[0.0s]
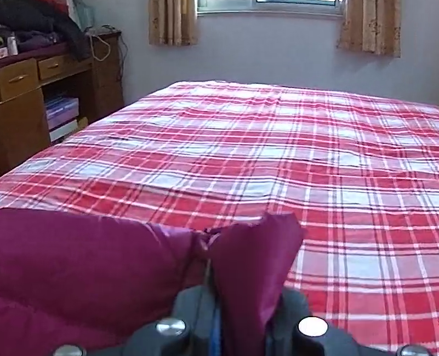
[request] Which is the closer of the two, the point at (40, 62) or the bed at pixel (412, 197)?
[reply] the bed at pixel (412, 197)
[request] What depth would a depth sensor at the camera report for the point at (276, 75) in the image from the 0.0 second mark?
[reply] 1.990 m
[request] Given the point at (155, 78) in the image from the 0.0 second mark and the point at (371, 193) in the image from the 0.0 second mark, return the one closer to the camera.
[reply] the point at (371, 193) in the image from the 0.0 second mark
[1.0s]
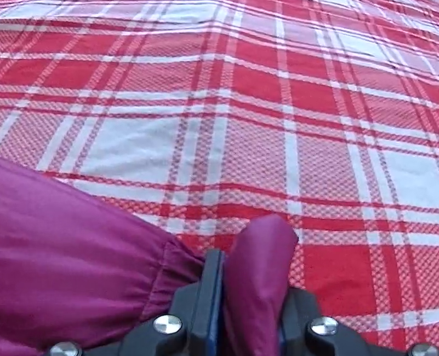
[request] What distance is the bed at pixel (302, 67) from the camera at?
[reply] 0.258 m
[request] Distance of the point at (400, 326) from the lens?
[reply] 0.120 m
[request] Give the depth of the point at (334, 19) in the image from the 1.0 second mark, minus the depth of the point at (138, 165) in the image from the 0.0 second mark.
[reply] -0.309 m
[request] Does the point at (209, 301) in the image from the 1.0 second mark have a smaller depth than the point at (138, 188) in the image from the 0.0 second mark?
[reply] yes
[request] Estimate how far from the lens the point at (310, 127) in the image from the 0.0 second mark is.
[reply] 0.849 m
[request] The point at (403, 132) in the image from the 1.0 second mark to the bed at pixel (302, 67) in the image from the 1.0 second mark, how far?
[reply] 0.096 m
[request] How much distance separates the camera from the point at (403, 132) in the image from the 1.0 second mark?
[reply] 0.218 m
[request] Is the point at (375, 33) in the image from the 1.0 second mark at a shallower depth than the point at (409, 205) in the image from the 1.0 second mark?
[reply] no
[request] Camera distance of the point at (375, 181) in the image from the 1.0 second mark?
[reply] 0.180 m
